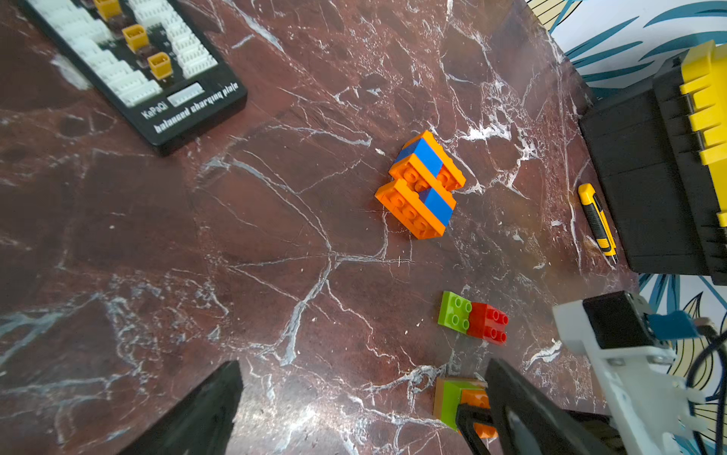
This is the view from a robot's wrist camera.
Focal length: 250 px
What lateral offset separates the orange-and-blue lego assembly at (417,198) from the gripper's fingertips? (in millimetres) 48 mm to the right to line up with the orange-and-blue lego assembly at (417,198).
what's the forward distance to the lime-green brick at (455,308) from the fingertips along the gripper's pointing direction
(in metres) It's 0.131 m.
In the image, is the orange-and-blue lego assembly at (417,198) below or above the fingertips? In the image, the orange-and-blue lego assembly at (417,198) is above the fingertips.
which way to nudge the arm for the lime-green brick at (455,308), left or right Right!
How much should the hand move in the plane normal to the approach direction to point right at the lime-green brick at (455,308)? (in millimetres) In the tool frame, pointing the fingers straight at the lime-green brick at (455,308) calls for a shift of 94 mm to the right and 96 mm down.
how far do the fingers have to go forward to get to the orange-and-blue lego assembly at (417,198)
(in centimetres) Something like 14.3 cm.
